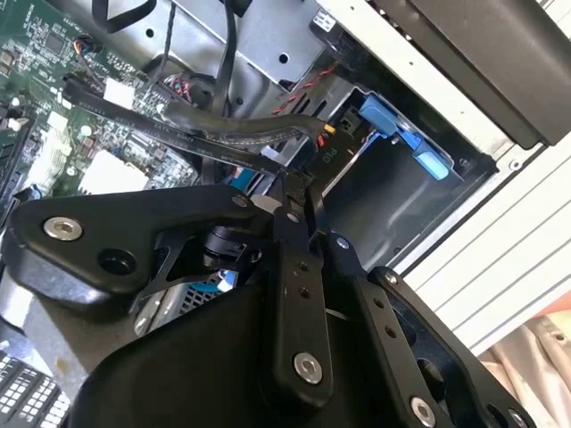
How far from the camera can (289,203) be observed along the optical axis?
0.128 meters

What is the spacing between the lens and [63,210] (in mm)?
72

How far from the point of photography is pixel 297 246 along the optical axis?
0.341 feet

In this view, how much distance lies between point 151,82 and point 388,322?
25.5 cm

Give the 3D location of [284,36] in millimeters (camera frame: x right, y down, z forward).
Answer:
(0, -93, 183)

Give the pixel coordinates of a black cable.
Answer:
[224,130]

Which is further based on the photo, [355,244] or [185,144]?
[355,244]

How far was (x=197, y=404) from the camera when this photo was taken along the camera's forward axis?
57mm

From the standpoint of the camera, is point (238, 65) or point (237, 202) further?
point (238, 65)

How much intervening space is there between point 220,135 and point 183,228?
2.62 inches

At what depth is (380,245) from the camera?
0.193m

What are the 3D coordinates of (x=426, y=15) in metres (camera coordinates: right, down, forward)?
(0.047, -0.066, 0.117)

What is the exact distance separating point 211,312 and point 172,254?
2.5 cm

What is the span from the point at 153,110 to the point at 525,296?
0.422 meters

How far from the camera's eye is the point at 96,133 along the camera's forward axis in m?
0.283

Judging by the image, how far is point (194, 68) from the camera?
27.3cm

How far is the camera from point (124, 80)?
0.266m

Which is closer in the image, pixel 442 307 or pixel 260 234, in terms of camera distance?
pixel 260 234
